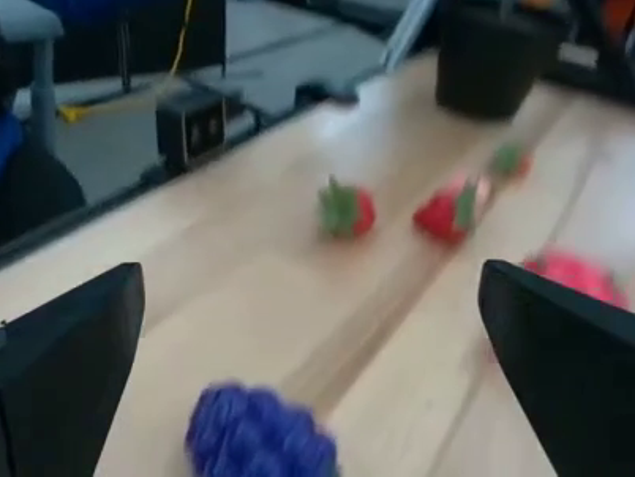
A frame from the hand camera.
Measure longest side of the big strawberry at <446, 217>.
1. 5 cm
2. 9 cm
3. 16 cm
1
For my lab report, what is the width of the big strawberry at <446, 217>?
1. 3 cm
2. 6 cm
1
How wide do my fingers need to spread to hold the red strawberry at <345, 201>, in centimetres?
3 cm.
